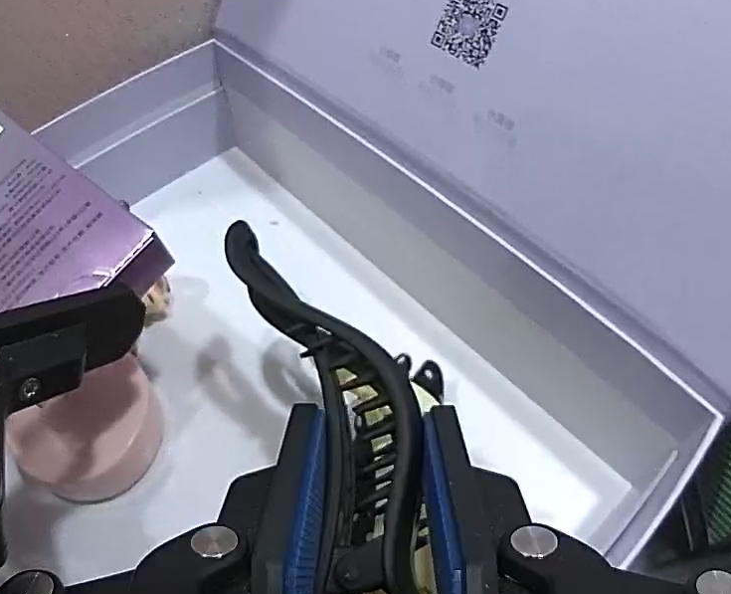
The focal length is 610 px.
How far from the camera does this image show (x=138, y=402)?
17.1 centimetres

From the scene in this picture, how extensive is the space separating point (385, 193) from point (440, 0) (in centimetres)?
6.2

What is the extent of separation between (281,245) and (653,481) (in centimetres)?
15.4

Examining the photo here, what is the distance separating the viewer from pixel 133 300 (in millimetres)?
132

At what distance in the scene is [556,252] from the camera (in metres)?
0.148

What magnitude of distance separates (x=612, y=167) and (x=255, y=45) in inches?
5.42

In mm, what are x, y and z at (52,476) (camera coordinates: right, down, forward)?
(-91, 53, 156)

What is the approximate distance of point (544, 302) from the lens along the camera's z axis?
6.19 inches

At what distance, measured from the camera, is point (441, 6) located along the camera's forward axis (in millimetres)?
154

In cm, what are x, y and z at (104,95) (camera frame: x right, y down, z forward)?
(-9.8, -7.4, 20.6)

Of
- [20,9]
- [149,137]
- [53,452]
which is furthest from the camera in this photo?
[149,137]

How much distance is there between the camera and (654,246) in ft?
0.429

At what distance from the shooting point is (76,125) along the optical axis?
205 mm

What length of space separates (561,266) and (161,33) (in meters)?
0.174

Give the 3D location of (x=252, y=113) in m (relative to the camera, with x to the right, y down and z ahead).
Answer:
(-0.045, -0.072, 0.232)

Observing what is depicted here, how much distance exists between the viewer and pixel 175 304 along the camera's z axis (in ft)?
0.706

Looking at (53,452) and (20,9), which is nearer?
(53,452)

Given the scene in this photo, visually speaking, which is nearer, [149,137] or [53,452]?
[53,452]

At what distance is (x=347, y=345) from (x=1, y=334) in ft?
0.237

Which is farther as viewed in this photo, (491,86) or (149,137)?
(149,137)

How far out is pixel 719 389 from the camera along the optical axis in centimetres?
12.6

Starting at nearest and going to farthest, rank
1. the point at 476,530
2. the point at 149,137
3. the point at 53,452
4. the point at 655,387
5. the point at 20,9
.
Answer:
the point at 476,530, the point at 655,387, the point at 53,452, the point at 20,9, the point at 149,137

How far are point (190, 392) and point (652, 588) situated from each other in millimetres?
158
